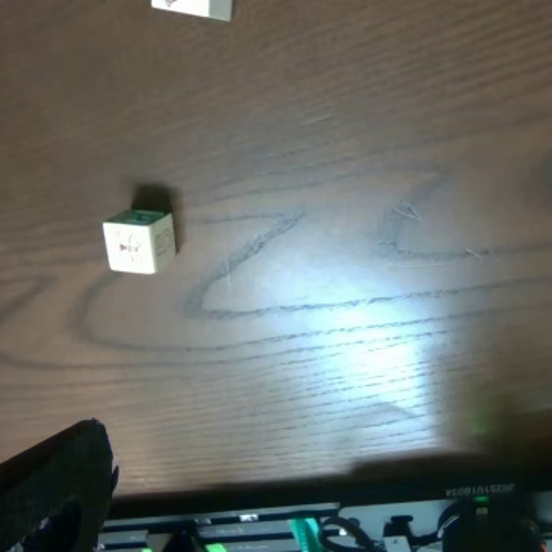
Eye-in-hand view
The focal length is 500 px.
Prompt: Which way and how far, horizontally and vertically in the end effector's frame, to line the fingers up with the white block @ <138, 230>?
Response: It's 121 millimetres left and 25 millimetres down.

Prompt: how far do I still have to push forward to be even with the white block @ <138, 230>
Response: 198 millimetres from the fingertips.

